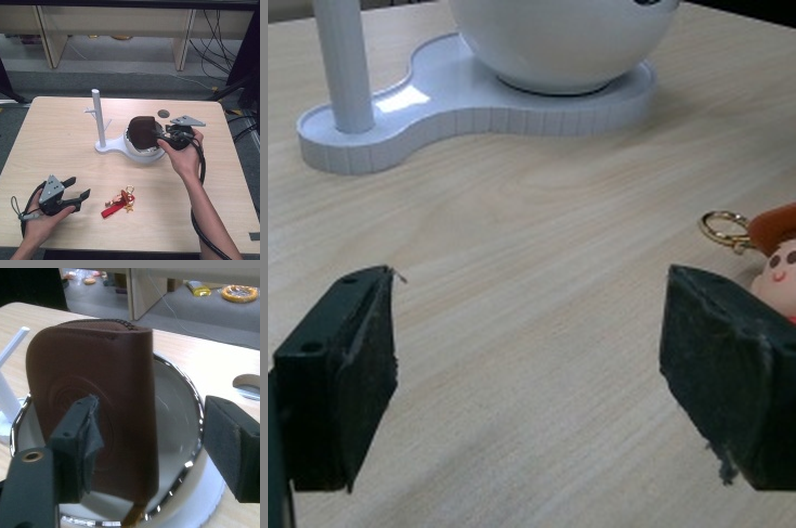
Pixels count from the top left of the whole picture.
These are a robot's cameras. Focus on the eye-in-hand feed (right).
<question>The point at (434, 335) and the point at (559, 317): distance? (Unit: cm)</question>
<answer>4.5 centimeters</answer>
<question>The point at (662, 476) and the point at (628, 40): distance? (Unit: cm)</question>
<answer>21.2 centimeters</answer>
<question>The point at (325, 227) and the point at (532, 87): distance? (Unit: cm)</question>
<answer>15.2 centimeters</answer>
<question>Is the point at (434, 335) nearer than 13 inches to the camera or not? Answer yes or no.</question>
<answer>yes</answer>
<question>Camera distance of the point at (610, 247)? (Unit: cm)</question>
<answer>20.5 centimeters</answer>
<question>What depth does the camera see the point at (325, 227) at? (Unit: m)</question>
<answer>0.195 meters</answer>
